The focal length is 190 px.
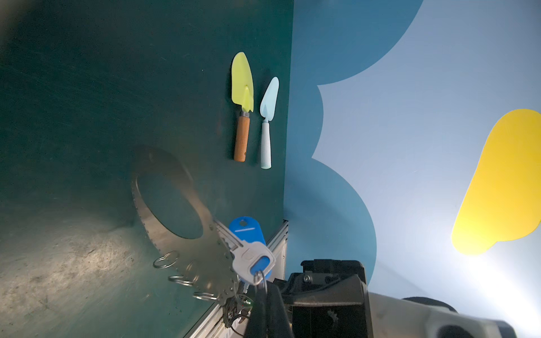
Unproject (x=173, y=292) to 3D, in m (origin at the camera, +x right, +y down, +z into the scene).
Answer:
(-0.142, 0.149, 0.289)

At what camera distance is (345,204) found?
64.0 cm

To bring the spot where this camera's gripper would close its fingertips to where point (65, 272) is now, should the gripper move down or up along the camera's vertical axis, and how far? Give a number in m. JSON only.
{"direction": "down", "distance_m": 0.021}

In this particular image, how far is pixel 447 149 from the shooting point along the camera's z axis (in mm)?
498

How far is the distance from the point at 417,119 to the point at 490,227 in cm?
32.7

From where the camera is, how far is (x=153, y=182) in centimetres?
23.6

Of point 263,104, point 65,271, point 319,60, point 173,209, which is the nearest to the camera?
point 65,271

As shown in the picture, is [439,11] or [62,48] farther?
[439,11]

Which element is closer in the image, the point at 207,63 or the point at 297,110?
the point at 207,63

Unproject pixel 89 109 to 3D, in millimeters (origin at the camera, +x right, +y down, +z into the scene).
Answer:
(-159, -66, 171)

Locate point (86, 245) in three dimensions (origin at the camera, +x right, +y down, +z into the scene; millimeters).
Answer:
(-175, 52, 184)

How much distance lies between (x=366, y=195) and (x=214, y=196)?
0.492 metres

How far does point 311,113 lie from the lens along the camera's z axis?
2.007ft

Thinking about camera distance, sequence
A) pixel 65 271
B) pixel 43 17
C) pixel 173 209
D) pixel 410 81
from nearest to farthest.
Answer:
pixel 43 17, pixel 65 271, pixel 173 209, pixel 410 81

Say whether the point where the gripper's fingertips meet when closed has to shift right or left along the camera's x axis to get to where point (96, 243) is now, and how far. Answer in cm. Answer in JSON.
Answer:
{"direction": "left", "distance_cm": 17.1}

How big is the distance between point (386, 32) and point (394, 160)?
31.6cm

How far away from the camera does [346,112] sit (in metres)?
0.572

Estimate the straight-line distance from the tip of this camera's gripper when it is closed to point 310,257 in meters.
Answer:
0.704

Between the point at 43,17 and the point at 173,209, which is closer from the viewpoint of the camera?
the point at 43,17

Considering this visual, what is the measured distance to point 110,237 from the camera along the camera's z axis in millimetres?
201

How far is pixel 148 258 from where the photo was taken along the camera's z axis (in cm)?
24.4

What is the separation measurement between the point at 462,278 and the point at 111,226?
33.26 inches

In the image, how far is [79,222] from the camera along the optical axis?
0.578 feet

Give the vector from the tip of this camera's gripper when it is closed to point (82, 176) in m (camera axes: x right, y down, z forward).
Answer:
(-0.168, -0.061, 0.079)

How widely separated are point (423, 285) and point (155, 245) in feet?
2.520

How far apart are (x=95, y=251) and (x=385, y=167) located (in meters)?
0.659

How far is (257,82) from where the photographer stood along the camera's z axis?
411 mm
